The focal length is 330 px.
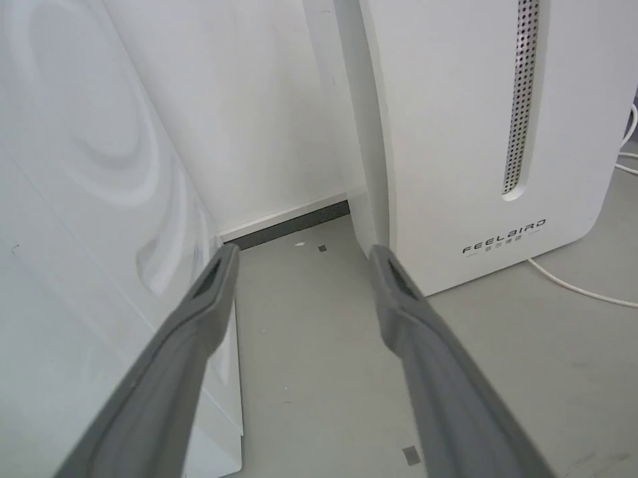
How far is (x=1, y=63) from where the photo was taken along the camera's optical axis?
216 mm

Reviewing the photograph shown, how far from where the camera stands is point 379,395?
491mm

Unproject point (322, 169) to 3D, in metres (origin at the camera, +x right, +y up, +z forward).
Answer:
(0.007, 0.164, 0.769)

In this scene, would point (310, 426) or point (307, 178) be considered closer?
point (310, 426)

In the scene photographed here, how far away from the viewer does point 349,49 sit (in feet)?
1.178

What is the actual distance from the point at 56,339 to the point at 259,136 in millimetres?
559

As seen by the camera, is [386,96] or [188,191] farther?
[188,191]

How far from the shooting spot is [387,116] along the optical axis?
366 millimetres

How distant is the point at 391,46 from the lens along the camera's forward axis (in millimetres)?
321

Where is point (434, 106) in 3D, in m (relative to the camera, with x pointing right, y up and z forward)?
(0.127, 0.147, 0.368)

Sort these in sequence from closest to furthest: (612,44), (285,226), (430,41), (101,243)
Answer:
(101,243)
(430,41)
(612,44)
(285,226)

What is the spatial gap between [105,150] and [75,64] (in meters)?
0.102

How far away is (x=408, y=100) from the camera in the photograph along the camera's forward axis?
356 mm

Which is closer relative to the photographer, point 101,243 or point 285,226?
point 101,243

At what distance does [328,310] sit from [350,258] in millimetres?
143

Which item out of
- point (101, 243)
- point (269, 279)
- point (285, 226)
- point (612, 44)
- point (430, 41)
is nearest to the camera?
point (101, 243)

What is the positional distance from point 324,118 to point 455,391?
0.699 meters

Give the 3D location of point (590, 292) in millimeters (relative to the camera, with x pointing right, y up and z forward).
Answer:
(427, -85, 532)

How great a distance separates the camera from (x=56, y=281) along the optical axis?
8.12 inches

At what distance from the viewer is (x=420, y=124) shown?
0.376 metres

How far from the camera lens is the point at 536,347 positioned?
49.2 cm

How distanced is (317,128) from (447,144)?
0.373 metres

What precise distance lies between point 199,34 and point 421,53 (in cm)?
44.1
